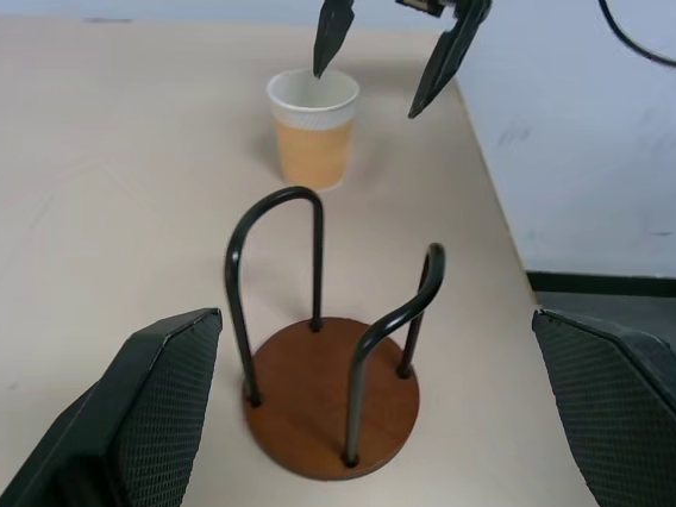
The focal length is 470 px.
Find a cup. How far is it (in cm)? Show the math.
Position in the image: (312, 110)
Opposite edges: (276, 129), (350, 129)
Apparent size = 350 - 276 = 74 px
Actual size ≈ 5.9 cm
Distance = focal length × actual size / apparent size = 470 × 5.9 / 74 = 37.5 cm
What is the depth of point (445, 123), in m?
0.49
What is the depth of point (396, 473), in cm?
25.6
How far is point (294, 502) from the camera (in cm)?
24.1
